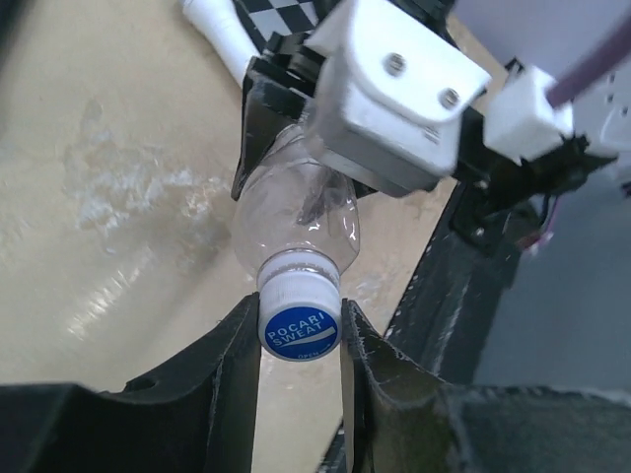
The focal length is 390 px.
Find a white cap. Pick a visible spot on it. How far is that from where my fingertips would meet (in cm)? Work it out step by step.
Where the fingertips would meet: at (300, 303), depth ~ 14.8 cm
White cap: at (299, 281), depth ~ 12.9 cm
Forward = object depth - fingertip depth = 12.9 - 14.8 = -1.9 cm
Right of the fingertips ~ 0.1 cm
Down from the fingertips ~ -1.0 cm
Total distance = sqrt(forward**2 + right**2 + down**2) = sqrt((-1.9)**2 + 0.1**2 + (-1.0)**2) = 2.1 cm
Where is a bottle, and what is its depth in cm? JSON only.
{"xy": [297, 222], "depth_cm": 15.4}
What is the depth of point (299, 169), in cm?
16.4
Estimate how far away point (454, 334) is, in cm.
41.2
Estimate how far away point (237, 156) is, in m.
0.368
